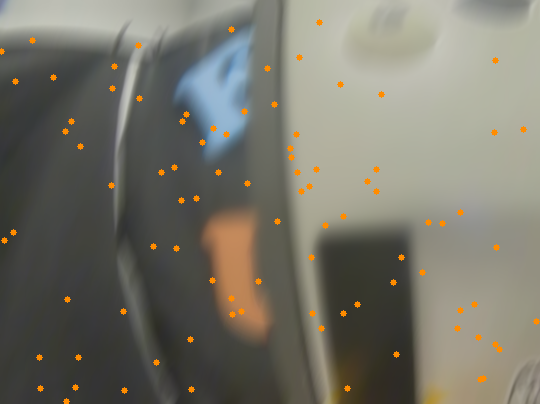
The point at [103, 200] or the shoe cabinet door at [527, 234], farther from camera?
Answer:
My answer is the point at [103, 200].
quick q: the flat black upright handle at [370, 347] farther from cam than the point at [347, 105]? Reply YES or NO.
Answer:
NO
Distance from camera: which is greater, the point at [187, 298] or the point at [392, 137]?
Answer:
The point at [187, 298] lies farther out.
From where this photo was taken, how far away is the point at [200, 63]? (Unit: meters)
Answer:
I'd say 1.083 metres.
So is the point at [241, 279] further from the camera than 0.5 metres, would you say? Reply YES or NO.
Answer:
YES
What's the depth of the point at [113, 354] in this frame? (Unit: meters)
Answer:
The camera is 0.870 metres from the point at [113, 354].
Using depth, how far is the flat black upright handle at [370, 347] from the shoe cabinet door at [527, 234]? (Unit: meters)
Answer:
It comes to 0.092 metres.
